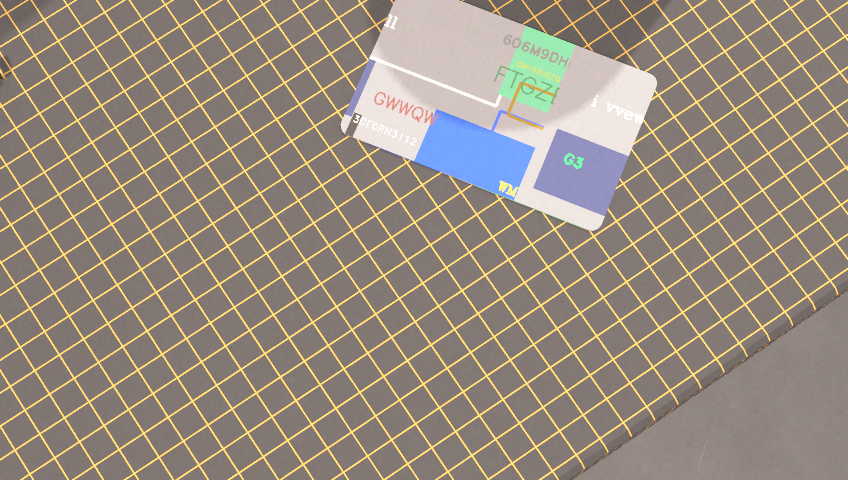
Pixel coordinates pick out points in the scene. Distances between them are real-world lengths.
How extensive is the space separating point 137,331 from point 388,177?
89mm

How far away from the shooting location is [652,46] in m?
0.534

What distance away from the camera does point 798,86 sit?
53.1 cm

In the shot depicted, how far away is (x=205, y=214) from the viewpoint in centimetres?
52.2

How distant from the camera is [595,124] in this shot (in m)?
0.527

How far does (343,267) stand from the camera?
518 mm

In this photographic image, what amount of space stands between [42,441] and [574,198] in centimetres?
17.5

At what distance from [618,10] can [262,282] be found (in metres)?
0.140

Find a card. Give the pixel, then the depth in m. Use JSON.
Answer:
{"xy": [501, 107], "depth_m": 0.529}

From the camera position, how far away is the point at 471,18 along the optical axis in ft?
1.757

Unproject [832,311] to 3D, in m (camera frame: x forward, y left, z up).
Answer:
(1.154, -0.276, -0.048)

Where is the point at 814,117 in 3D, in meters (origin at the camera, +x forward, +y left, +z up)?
(0.529, -0.121, 0.038)

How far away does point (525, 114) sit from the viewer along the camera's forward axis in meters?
0.528

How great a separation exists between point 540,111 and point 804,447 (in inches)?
26.21

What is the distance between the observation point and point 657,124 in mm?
528
